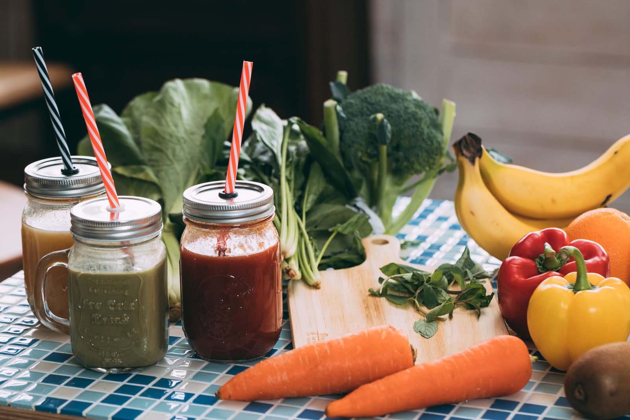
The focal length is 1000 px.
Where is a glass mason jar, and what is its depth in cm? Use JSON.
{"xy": [230, 272], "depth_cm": 77.2}
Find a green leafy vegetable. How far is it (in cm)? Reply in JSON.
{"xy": [167, 151], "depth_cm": 104.9}
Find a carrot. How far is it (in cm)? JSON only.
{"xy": [443, 381], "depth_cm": 75.5}
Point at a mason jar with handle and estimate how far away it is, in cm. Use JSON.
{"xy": [112, 285], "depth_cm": 75.4}
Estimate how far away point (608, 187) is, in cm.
97.9
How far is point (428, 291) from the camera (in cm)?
86.6
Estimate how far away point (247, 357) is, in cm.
80.8
